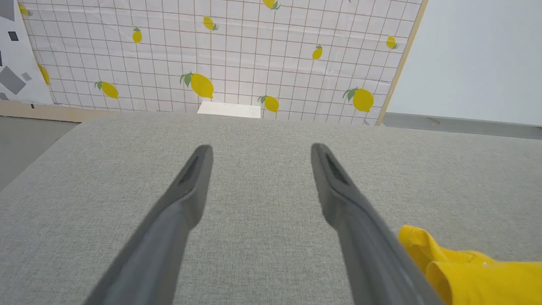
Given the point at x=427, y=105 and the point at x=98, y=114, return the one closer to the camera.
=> point at x=98, y=114
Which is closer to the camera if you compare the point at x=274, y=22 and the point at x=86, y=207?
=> point at x=86, y=207
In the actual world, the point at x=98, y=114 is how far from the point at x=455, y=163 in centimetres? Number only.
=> 108.0
